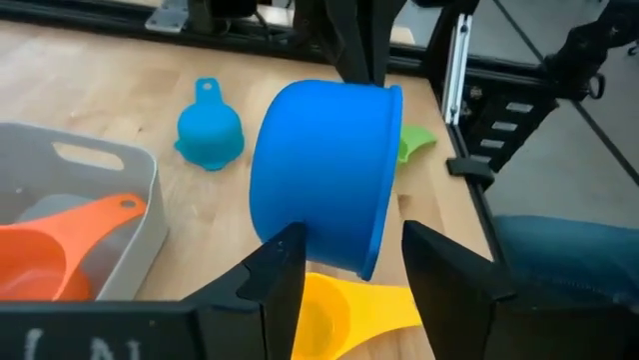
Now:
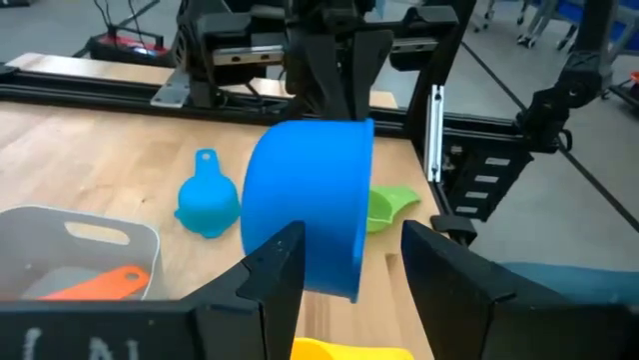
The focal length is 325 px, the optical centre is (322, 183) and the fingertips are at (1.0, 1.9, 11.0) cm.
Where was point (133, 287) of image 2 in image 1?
[129, 215]
